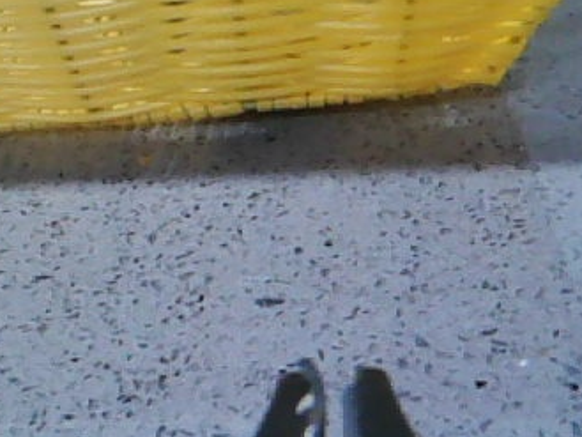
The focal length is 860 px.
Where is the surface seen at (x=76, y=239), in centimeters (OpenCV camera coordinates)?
(-5.3, 0.5, 21.6)

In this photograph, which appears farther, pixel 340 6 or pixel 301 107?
pixel 301 107

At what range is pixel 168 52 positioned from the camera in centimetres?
21.1

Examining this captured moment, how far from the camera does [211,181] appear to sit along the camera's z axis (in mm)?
231

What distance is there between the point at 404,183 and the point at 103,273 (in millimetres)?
78

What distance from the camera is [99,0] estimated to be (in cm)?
19.3

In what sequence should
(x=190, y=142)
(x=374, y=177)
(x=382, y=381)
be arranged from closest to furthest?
(x=382, y=381), (x=374, y=177), (x=190, y=142)

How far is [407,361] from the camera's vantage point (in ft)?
0.578

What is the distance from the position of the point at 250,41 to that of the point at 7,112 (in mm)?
73

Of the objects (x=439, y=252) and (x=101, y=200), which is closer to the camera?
(x=439, y=252)

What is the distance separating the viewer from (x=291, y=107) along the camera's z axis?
24.0 centimetres

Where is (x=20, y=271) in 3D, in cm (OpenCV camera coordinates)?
(-6.4, 1.2, 20.8)

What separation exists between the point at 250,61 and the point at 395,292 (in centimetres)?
6.9

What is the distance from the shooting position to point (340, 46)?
211 millimetres

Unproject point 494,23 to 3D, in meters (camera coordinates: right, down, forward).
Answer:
(0.048, -0.046, 0.203)

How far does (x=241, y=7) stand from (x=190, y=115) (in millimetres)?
52

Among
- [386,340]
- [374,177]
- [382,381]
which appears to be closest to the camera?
[382,381]

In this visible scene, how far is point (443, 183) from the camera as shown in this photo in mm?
222

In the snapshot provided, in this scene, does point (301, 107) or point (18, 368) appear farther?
point (301, 107)

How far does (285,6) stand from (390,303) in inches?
2.79

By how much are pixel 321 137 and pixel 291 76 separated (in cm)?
2.4

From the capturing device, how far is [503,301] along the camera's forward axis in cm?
18.7

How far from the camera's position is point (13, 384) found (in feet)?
0.595
